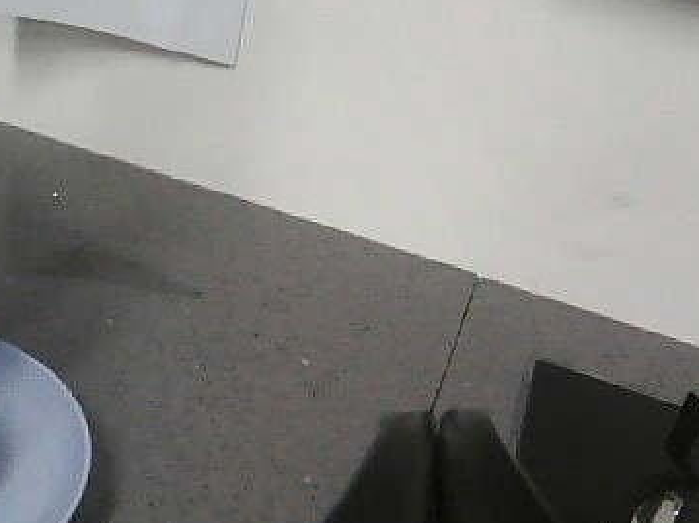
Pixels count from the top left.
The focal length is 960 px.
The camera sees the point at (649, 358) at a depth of 718 mm.
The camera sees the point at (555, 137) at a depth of 710 mm.
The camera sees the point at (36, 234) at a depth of 705 mm.
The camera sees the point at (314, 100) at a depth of 752 mm.
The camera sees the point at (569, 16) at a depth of 669 mm.
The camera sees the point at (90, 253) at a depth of 697 mm.
